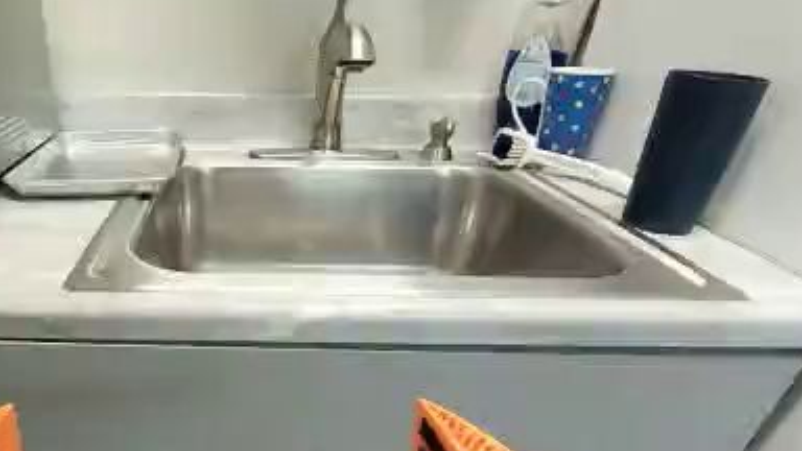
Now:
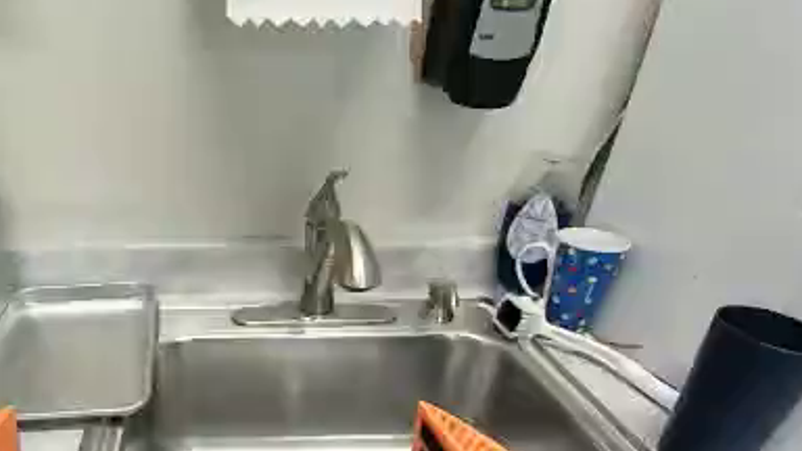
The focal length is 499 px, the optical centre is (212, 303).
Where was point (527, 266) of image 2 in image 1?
[523, 109]
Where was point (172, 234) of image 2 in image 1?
[198, 86]
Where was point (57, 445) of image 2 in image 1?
[93, 208]
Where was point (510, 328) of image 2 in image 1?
[503, 157]
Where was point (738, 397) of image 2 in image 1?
[685, 134]
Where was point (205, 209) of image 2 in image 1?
[229, 60]
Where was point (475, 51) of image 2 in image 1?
out of view
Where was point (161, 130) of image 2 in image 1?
out of view
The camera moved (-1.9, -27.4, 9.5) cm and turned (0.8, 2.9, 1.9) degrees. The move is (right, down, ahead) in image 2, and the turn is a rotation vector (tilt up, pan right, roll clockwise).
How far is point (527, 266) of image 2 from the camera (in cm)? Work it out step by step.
In image 1: (523, 109)
Lens distortion: small
Without the rotation = (523, 109) rotated by (-0.8, -2.9, -1.9) degrees = (481, 113)
Shift in y = 113 - 266 = -153 px
Pixels from centre = 113 - 303 = -190 px
Depth = (focal length * move down - pixels from centre * move ahead) / shift = (499 * (-27.4) - (-190) * 9.5) / (-153) = (-13672.6 - (-1805)) / (-153) = -11867.6 / (-153) = 77.6 cm
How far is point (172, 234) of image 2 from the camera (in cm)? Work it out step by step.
In image 1: (198, 86)
Lens distortion: small
Without the rotation = (198, 86) rotated by (-0.8, -2.9, -1.9) degrees = (166, 95)
Shift in y = 95 - 234 = -139 px
Pixels from centre = 95 - 303 = -208 px
Depth = (focal length * move down - pixels from centre * move ahead) / shift = (499 * (-27.4) - (-208) * 9.5) / (-139) = (-13672.6 - (-1976)) / (-139) = -11696.6 / (-139) = 84.1 cm
